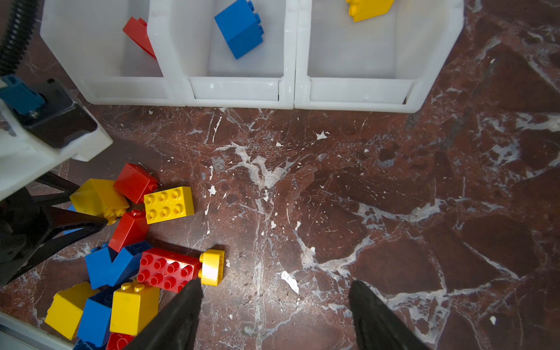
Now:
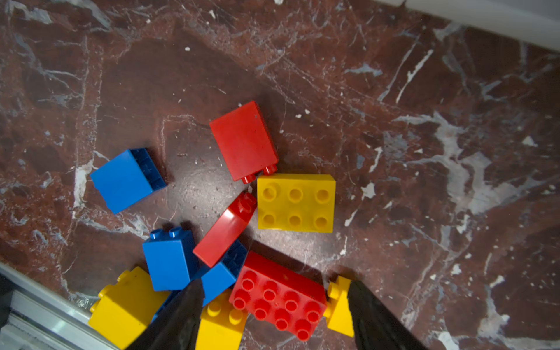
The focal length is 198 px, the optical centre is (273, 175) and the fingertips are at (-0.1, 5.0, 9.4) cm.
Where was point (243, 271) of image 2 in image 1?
[143, 255]
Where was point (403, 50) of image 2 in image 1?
[209, 119]
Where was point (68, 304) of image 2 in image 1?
[36, 331]
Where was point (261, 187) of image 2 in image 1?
[145, 200]
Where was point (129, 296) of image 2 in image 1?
[74, 295]
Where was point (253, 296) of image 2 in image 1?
[151, 272]
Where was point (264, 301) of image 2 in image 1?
[158, 274]
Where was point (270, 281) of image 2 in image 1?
[160, 258]
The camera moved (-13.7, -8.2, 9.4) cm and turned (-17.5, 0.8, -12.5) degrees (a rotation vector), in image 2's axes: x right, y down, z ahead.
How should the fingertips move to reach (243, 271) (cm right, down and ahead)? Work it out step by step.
In image 1: (143, 255)
Lens distortion: small
With the camera's turn undone = (143, 255) rotated by (17.5, -0.8, 12.5) degrees = (138, 163)
Parallax in y = 163 - 271 = -108 px
Pixels from centre = 163 - 175 = -12 px
Depth = (focal length · move down - pixels from centre · move ahead) / parallax = (198 · (-8.2) - (-12) · 9.4) / (-108) = (-1623.6 - (-112.8)) / (-108) = -1510.8 / (-108) = 14.0 cm
Right of the camera ≈ -2.1 cm
Down from the camera ≈ 6.3 cm
From the fingertips = (right, down, depth) - fingertips = (-2.1, 6.3, 14.0) - (-0.1, 5.0, 9.4) = (-2.0, 1.3, 4.6) cm
Between the fingers? no
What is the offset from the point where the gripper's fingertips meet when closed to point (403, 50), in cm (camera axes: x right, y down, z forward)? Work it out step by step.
In image 1: (209, 119)
Lens distortion: small
With the camera's turn undone = (209, 119) rotated by (17.5, -0.8, 12.5) degrees = (218, 29)
Parallax in x = 218 - 403 = -185 px
Pixels from centre = 218 - 273 = -55 px
Depth = (focal length · move right - pixels from centre · move ahead) / parallax = (198 · (-13.7) - (-55) · 9.4) / (-185) = (-2712.6 - (-517)) / (-185) = -2195.6 / (-185) = 11.9 cm
Right of the camera ≈ 7.9 cm
Down from the camera ≈ -7.1 cm
From the fingertips = (right, down, depth) - fingertips = (7.9, -7.1, 11.9) - (-0.1, 5.0, 9.4) = (8.0, -12.1, 2.5) cm
Between the fingers? no
